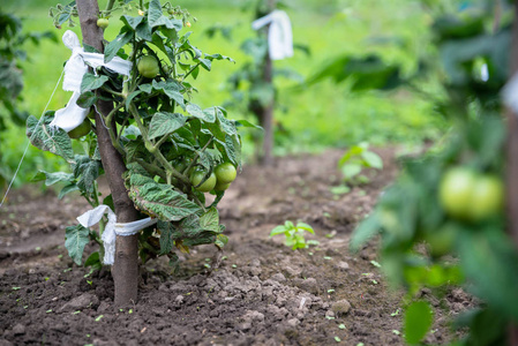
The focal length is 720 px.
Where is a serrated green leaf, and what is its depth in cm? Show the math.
Pixel: (159, 198)
Opposite edges: (129, 185), (199, 211)
Span in the image = sqrt((199 - 129)**2 + (211 - 185)**2) = 75 px
Real span ~ 12.5 cm
Depth = focal length * real span / span in the image = 720 * 12.5 / 75 = 120.0 cm
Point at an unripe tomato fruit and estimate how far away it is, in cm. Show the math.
Pixel: (471, 194)
Opposite edges: (440, 188), (502, 202)
Span in the image = sqrt((502 - 440)**2 + (202 - 188)**2) = 64 px
Real span ~ 7.7 cm
Depth = focal length * real span / span in the image = 720 * 7.7 / 64 = 86.6 cm
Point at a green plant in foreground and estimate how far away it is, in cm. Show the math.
Pixel: (293, 234)
Opposite edges: (271, 230), (314, 233)
Span in the image = sqrt((314 - 271)**2 + (233 - 230)**2) = 43 px
Real span ~ 9.2 cm
Depth = focal length * real span / span in the image = 720 * 9.2 / 43 = 154.0 cm
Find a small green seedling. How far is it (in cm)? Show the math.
Pixel: (358, 164)
Opposite edges: (343, 178), (372, 151)
Span in the image = sqrt((372 - 343)**2 + (178 - 151)**2) = 40 px
Real span ~ 11.2 cm
Depth = focal length * real span / span in the image = 720 * 11.2 / 40 = 201.6 cm
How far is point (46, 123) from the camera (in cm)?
127.5
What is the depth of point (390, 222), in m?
0.902
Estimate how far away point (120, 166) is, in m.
1.293
